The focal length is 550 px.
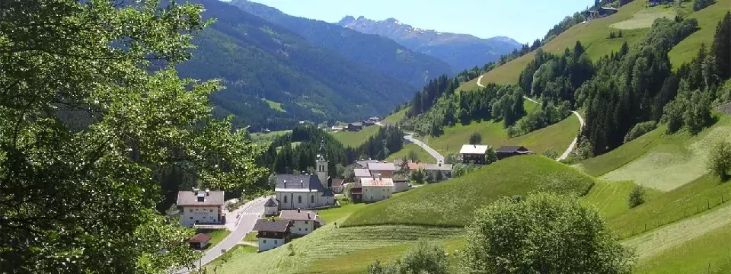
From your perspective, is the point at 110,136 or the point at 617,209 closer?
the point at 110,136

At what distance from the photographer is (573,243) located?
121ft

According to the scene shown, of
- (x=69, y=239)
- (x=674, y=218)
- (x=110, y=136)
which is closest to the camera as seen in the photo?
(x=69, y=239)

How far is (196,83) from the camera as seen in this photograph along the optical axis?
18766 mm

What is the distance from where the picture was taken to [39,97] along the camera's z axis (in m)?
13.1

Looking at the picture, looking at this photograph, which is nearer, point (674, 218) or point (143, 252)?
point (143, 252)

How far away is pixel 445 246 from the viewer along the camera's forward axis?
75.9 meters

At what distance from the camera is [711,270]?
35.6 metres

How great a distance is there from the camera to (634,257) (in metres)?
40.9

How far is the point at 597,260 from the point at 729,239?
12430 millimetres

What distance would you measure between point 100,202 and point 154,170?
6.48 m

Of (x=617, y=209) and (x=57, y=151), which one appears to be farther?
(x=617, y=209)

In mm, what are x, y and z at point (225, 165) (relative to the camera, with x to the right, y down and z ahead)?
(-4536, 927, 17875)

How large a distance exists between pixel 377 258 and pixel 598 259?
39878 millimetres

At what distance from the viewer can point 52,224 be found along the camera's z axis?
487 inches

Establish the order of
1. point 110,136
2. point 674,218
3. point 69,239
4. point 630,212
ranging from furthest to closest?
point 630,212 → point 674,218 → point 110,136 → point 69,239

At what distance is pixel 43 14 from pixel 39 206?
4.42 metres

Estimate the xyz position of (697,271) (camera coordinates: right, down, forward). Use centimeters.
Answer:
(2209, 893, 3659)

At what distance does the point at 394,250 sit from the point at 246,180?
61717 millimetres

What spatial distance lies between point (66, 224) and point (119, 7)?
7965 mm

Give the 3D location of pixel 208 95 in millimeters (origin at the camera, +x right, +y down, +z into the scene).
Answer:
(-5550, -1465, 19438)

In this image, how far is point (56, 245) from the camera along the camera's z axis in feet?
37.8

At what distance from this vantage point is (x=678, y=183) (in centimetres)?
7881
